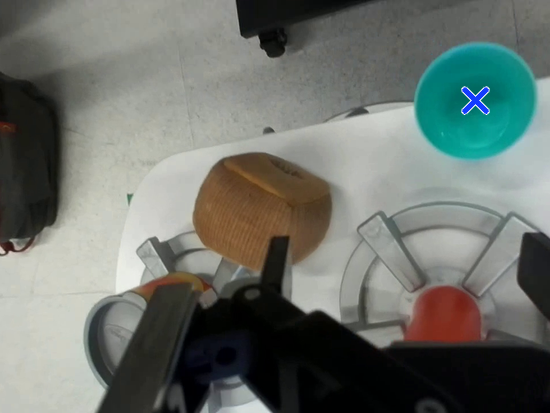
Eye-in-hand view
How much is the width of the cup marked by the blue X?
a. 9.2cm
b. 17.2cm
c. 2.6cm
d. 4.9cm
d

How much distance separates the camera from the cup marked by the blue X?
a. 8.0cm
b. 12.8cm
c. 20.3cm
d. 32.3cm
c

